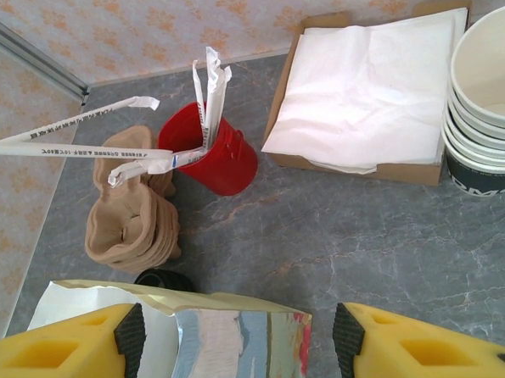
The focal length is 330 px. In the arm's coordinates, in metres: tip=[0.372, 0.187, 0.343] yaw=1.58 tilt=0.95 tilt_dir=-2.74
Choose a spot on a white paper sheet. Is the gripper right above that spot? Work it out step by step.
White paper sheet: at (362, 107)
Where the gripper would land: (377, 327)
Error right in the image ≈ 0.026 m (as if seen from straight overhead; perspective puts the point's pixel left of the landing spot)
Error up in the image ≈ 0.251 m
Image right, in the arm's axes = (cos(yaw), sin(yaw)) = (cos(1.58), sin(1.58)) = (-0.009, 1.000)
Image up, in the arm's axes = (-sin(yaw), cos(yaw)) = (-1.000, -0.009)
Move = error right × image right + error up × image up = 0.026 × (-0.009, 1.000) + 0.251 × (-1.000, -0.009) = (-0.251, 0.024) m
Goal = tip + move = (0.372, 0.187) + (-0.251, 0.024) = (0.121, 0.211) m
Distance to move = √((-0.251)² + 0.024²) = 0.252 m
Lined up (within 0.02 m)? 0.252 ≥ 0.02, so no
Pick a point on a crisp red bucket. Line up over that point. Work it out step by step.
Crisp red bucket: at (228, 168)
Where the gripper would land: (377, 327)
Error right in the image ≈ -0.147 m
Error up in the image ≈ 0.195 m
Image right, in the arm's axes = (cos(yaw), sin(yaw)) = (cos(1.58), sin(1.58)) = (-0.009, 1.000)
Image up, in the arm's axes = (-sin(yaw), cos(yaw)) = (-1.000, -0.009)
Move = error right × image right + error up × image up = -0.147 × (-0.009, 1.000) + 0.195 × (-1.000, -0.009) = (-0.194, -0.149) m
Goal = tip + move = (0.372, 0.187) + (-0.194, -0.149) = (0.178, 0.038) m
Distance to move = √((-0.194)² + (-0.149)²) = 0.245 m
Lined up to begin with (within 0.02 m)? 0.245 ≥ 0.02, so no
